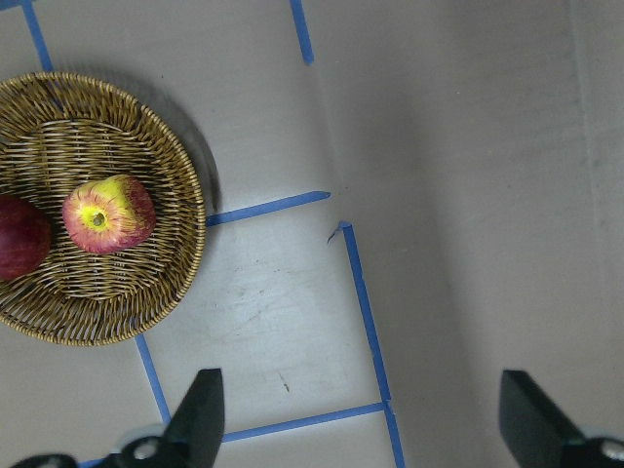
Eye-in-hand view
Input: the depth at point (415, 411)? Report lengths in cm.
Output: Point (415, 411) has a depth from the camera of 49.9 centimeters.
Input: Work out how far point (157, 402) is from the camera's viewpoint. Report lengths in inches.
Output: The z-distance from the camera to point (157, 402) is 19.7 inches.
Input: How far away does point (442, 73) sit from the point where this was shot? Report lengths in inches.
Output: Point (442, 73) has a depth from the camera of 16.5 inches.
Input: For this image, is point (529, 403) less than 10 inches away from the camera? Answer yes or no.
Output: Yes
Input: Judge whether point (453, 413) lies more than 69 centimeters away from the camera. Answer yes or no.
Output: No
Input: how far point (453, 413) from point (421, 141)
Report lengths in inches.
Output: Measured point to point, point (453, 413) and point (421, 141) are 11.7 inches apart.
